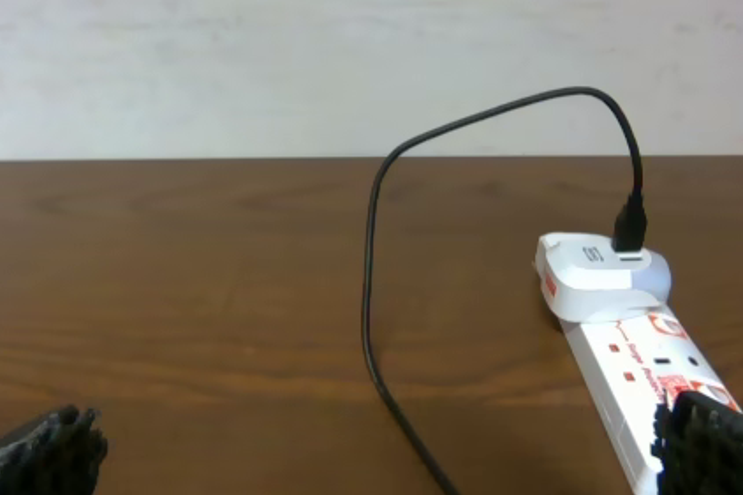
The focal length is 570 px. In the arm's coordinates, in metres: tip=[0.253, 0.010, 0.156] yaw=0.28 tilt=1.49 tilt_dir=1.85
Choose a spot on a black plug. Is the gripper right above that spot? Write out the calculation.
Black plug: at (629, 229)
Where the gripper would land: below the picture
Offset right in the picture ≈ 0.153 m
Offset up in the picture ≈ 0.234 m
Picture right, in the arm's axes = (cos(yaw), sin(yaw)) = (cos(0.28), sin(0.28)) = (0.961, 0.276)
Picture up, in the arm's axes = (-sin(yaw), cos(yaw)) = (-0.276, 0.961)
Move = offset right · picture right + offset up · picture up = 0.153 · (0.961, 0.276) + 0.234 · (-0.276, 0.961) = (0.082, 0.267) m
Goal = tip + move = (0.253, 0.010) + (0.082, 0.267) = (0.335, 0.277) m
Length of the move = √(0.082² + 0.267²) = 0.279 m
Lined up (within 0.02 m)? 0.279 ≥ 0.02, so no
